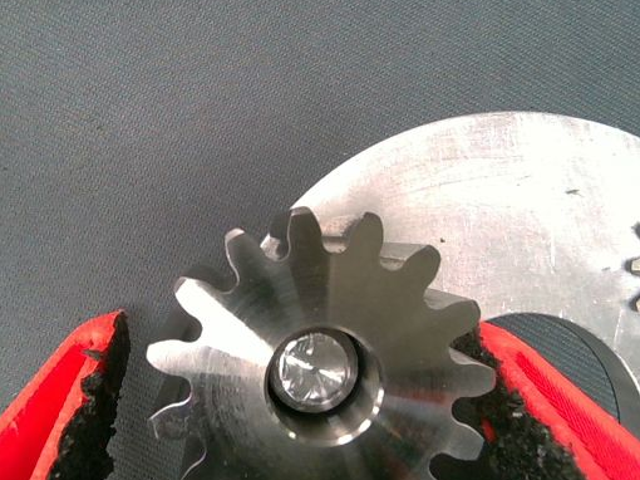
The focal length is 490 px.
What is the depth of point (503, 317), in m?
0.11
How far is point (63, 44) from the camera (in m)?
0.11
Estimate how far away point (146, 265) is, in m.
0.11
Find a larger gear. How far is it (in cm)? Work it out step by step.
Position in the image: (358, 451)
Opposite edges: (148, 358), (464, 358)
Size in pixels = 464 − 148 = 316 px
Physical size ≈ 4.7 cm
Depth = focal length × physical size ÷ size in pixels = 490 × 4.7 ÷ 316 = 7.3 cm
